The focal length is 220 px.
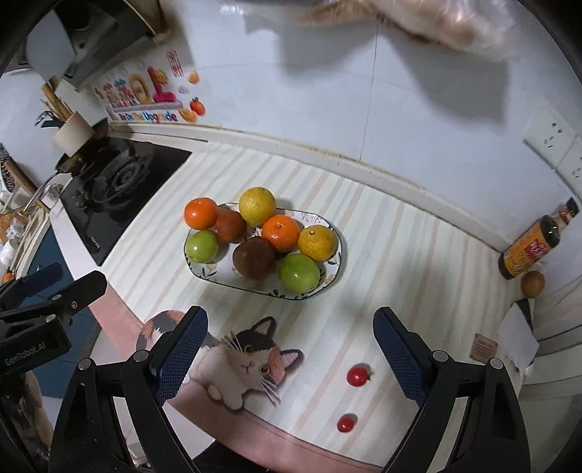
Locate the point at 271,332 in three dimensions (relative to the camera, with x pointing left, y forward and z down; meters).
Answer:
(0.028, 0.328, 0.130)

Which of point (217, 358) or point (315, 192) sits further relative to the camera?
point (315, 192)

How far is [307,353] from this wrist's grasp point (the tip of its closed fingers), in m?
0.218

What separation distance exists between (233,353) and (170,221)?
31.2cm

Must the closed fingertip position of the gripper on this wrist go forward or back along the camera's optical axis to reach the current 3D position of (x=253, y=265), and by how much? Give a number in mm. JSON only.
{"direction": "forward", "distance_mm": 191}

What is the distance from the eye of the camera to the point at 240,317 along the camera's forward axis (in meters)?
0.342

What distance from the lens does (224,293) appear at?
0.363 metres

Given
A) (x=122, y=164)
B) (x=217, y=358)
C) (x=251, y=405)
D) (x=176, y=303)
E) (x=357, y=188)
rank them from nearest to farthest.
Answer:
1. (x=251, y=405)
2. (x=217, y=358)
3. (x=176, y=303)
4. (x=357, y=188)
5. (x=122, y=164)

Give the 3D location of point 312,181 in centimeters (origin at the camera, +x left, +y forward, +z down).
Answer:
(-4.9, 46.2, -13.9)

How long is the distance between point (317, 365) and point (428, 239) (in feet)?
1.008

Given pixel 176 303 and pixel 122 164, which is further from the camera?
pixel 122 164

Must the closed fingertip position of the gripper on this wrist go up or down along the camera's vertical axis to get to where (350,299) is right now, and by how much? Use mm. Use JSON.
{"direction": "down", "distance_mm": 46}

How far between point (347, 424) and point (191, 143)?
75.4 cm

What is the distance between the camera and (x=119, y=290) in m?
0.377

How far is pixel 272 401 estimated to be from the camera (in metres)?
0.276

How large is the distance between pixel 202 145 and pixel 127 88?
0.438m

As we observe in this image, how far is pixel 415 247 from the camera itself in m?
0.373

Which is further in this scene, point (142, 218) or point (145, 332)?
point (142, 218)

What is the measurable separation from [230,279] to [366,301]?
0.729 feet

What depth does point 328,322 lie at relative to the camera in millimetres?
328

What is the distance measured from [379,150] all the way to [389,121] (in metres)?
0.069

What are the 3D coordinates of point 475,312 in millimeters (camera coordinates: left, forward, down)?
(-347, 300, 121)

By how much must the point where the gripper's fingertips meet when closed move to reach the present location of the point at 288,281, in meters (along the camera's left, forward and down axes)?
(0.002, 0.184, 0.011)

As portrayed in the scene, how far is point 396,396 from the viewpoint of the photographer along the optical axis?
0.260 m

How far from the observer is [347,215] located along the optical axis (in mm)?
416

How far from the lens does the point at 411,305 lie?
12.82 inches

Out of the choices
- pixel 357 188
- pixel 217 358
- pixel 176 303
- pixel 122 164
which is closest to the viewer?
pixel 217 358
